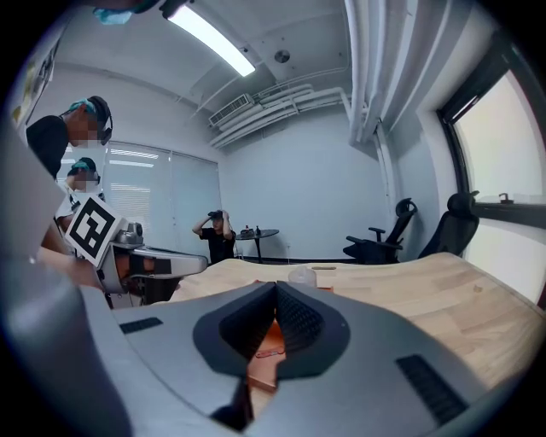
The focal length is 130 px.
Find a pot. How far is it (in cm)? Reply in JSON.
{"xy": [302, 275], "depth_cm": 27.4}
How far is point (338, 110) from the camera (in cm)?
170.5
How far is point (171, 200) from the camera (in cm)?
178.0
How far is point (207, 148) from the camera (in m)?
2.359
